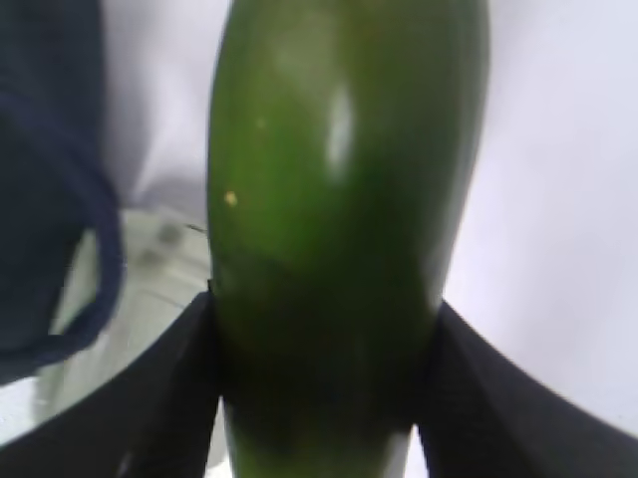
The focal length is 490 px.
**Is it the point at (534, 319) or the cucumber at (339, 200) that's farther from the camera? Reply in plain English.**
Between the point at (534, 319) and the cucumber at (339, 200), the more distant from the lens is the point at (534, 319).

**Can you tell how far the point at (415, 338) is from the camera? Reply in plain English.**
The distance between the camera and the point at (415, 338) comes out to 10 centimeters.

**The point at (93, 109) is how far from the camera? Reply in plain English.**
The z-distance from the camera to the point at (93, 109) is 27 centimeters.

